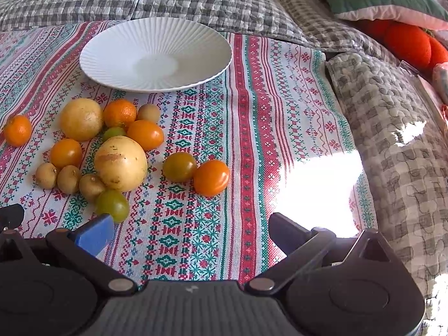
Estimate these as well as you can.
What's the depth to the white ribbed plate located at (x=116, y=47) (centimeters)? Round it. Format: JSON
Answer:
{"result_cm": 32}
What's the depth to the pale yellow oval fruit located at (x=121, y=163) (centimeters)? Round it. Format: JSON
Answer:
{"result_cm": 19}
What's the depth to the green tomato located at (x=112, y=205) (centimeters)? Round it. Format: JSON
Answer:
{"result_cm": 19}
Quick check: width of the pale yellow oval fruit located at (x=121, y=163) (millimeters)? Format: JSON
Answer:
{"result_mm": 46}
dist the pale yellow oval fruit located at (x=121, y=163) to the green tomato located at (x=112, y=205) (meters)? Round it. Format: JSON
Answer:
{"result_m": 0.04}
